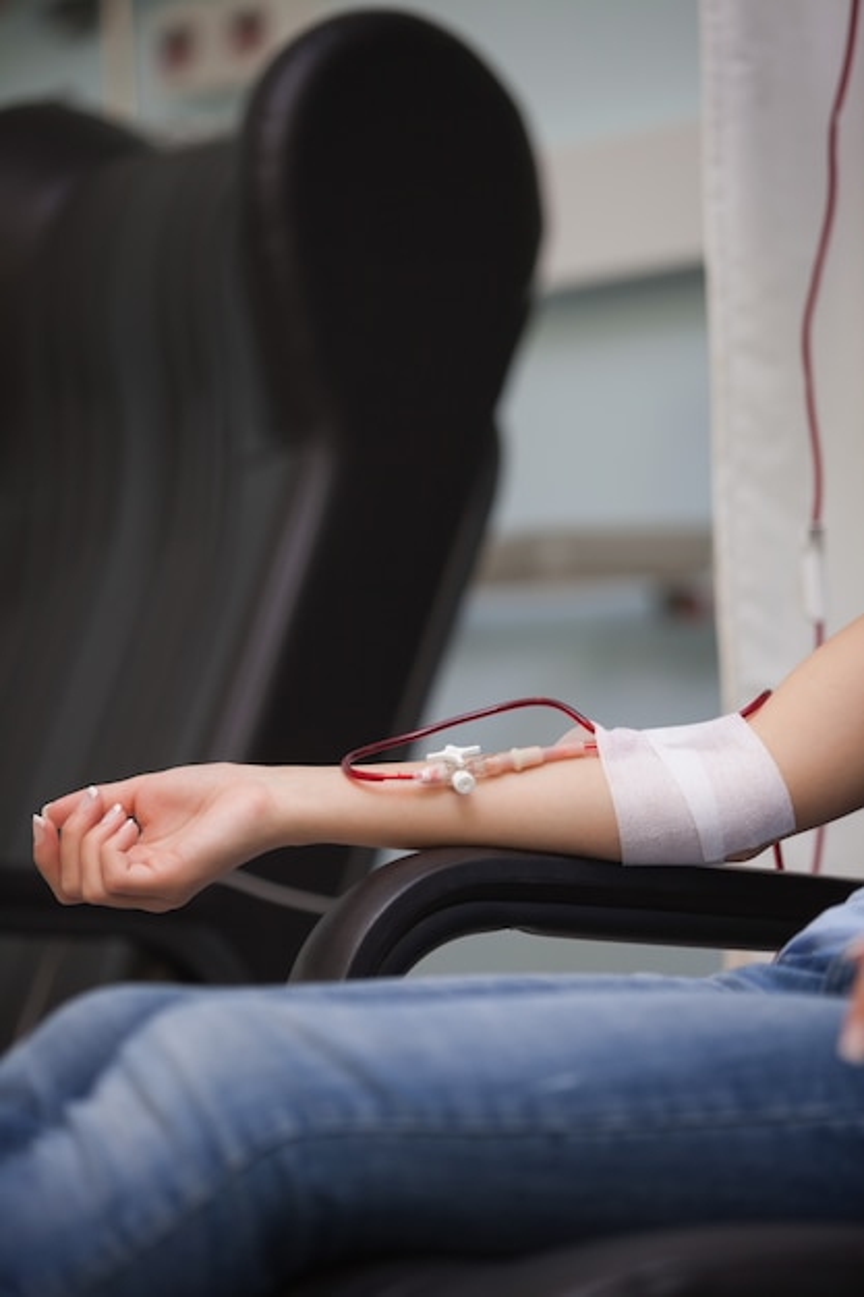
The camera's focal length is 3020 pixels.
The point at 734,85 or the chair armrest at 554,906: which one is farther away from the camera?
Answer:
point at 734,85
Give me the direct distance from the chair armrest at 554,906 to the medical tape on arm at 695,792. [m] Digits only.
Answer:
0.10
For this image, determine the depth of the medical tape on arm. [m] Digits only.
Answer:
1.63
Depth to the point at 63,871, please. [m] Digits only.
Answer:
1.60
